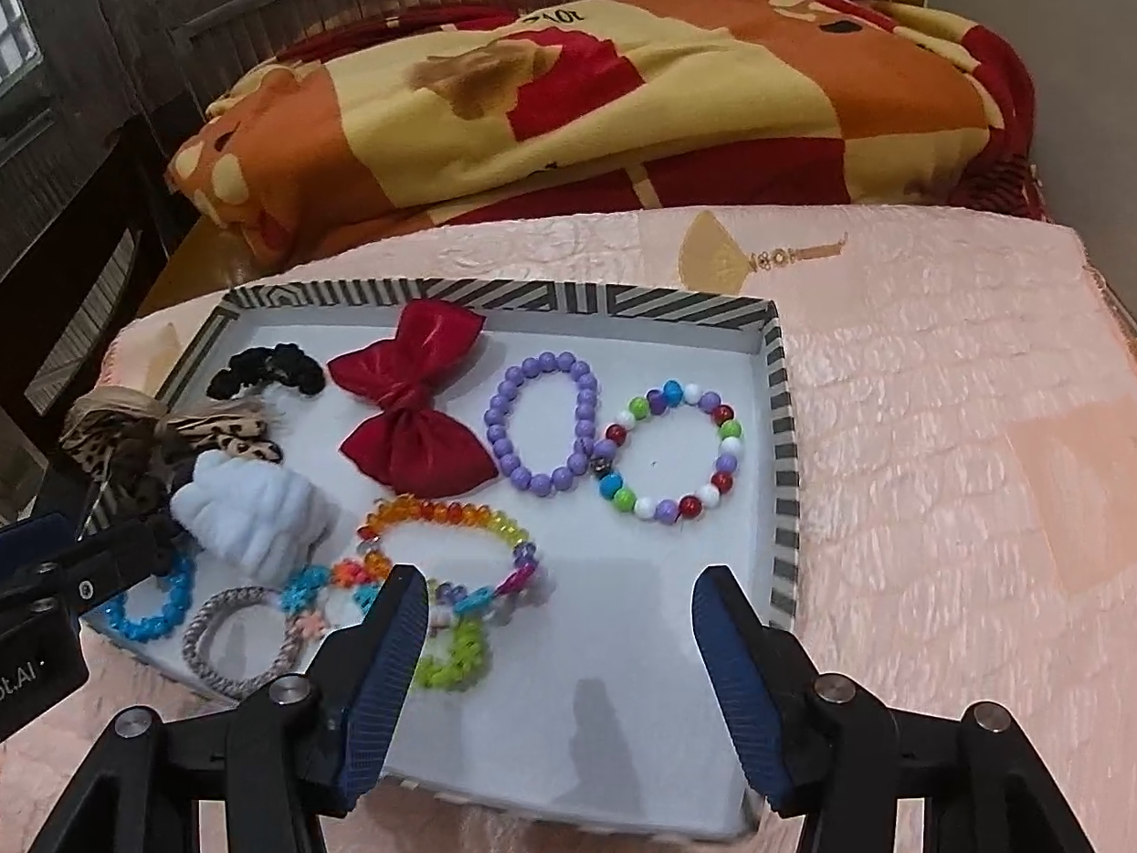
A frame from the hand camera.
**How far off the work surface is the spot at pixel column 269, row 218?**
Its height is 5.5 cm.

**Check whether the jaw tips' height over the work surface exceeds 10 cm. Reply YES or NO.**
NO

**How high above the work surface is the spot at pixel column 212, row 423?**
It's 2.6 cm up.

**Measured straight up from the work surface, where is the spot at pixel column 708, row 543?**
Its height is 0.0 cm.

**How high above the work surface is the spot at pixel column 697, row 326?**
It's 1.7 cm up.

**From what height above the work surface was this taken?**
It's 21.1 cm up.

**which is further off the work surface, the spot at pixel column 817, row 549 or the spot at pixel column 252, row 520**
The spot at pixel column 252, row 520 is higher.

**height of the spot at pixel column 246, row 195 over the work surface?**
Its height is 7.7 cm.

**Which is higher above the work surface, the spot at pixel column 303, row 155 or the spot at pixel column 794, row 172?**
The spot at pixel column 303, row 155 is higher.

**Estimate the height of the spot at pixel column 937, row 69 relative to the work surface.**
It's 11.7 cm up.

